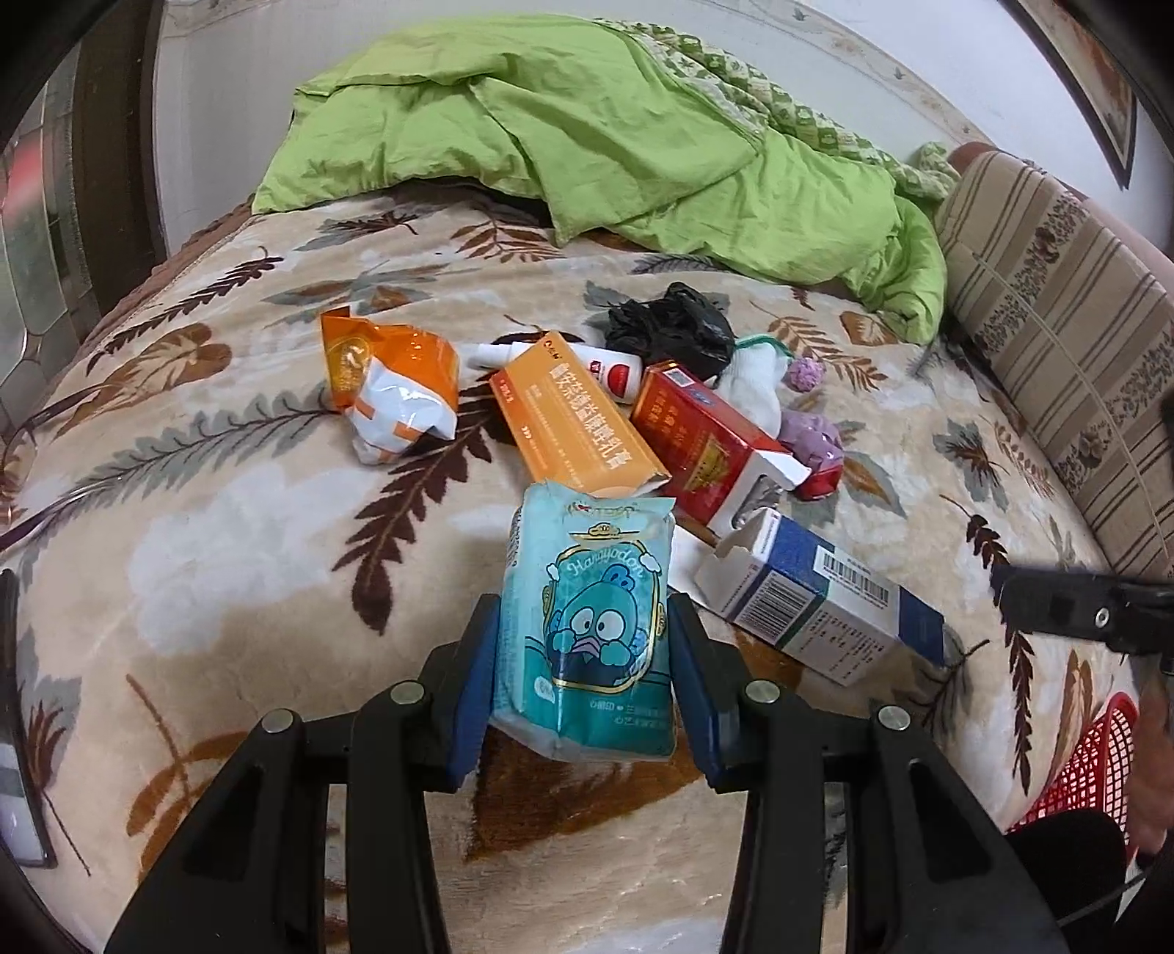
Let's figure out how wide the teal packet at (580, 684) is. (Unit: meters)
0.042
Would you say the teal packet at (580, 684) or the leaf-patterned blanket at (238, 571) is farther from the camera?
leaf-patterned blanket
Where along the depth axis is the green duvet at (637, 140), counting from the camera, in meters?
0.416
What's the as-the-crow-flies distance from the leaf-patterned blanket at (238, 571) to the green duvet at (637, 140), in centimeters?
56.2
